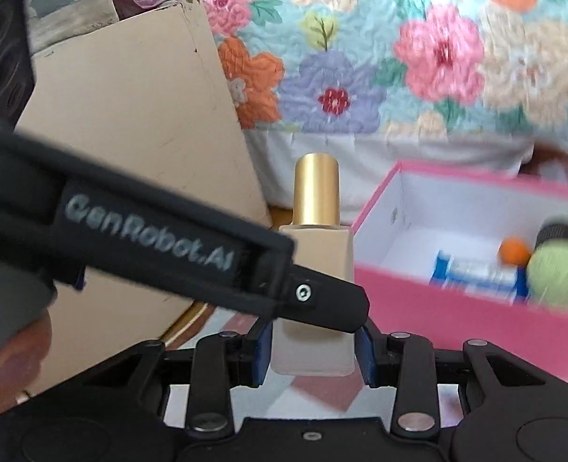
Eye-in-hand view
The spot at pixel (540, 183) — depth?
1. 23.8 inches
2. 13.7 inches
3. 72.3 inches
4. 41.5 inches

2.

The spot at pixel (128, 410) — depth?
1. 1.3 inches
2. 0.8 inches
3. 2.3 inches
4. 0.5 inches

3.

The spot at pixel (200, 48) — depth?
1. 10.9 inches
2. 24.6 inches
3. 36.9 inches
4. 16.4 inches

4.

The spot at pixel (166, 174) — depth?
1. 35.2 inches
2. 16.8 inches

2.

